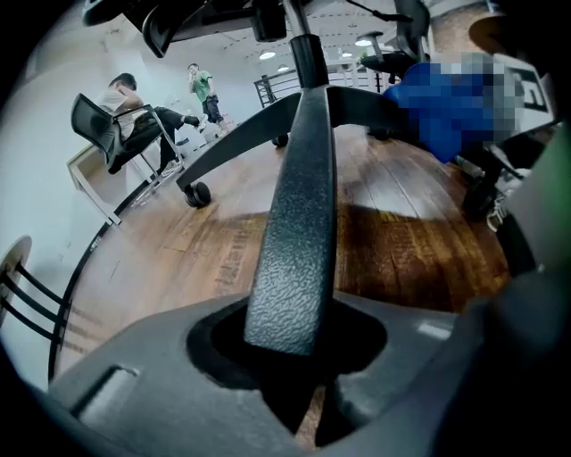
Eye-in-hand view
Operator: Does the caster at pixel (x=196, y=192) lie beyond 10 centimetres of the camera?
Robot: yes
Operator: How far is the caster at pixel (x=196, y=192) to the spot at pixel (x=405, y=204)? Use centimeters.
Robot: 44.9 centimetres
Operator: Is it the spot at pixel (x=260, y=174) or the spot at pixel (x=405, y=204) that's farther from the camera?
Robot: the spot at pixel (x=260, y=174)
Operator: From the camera's point of view, is the spot at pixel (x=263, y=216) or the spot at pixel (x=345, y=167) farther away?
Robot: the spot at pixel (x=345, y=167)
Operator: Check: the spot at pixel (x=338, y=276) nearer than 10 centimetres to camera?
Robot: no
